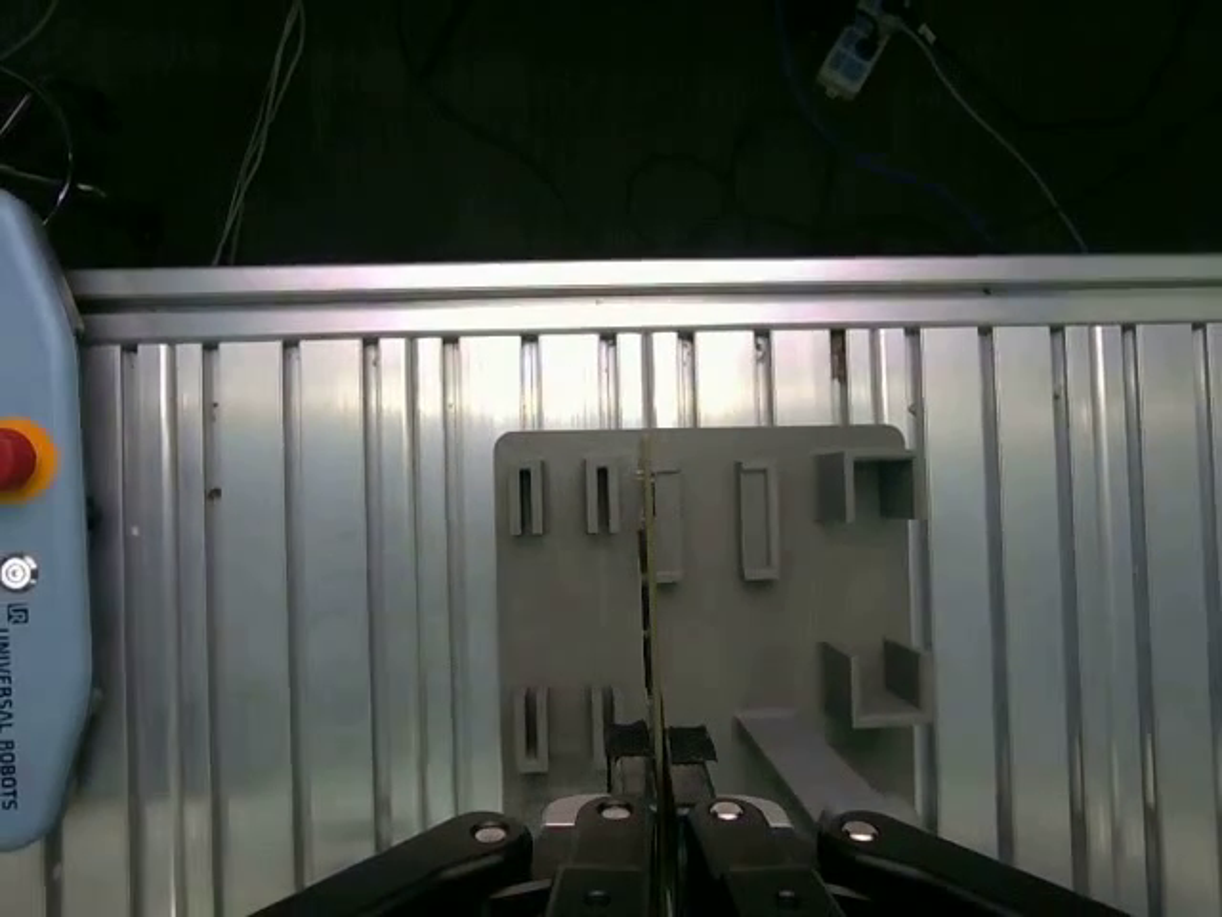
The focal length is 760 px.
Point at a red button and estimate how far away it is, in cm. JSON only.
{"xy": [20, 459], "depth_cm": 31.6}
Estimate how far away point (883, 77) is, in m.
1.253
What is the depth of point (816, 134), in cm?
124.4
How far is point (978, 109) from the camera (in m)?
1.262
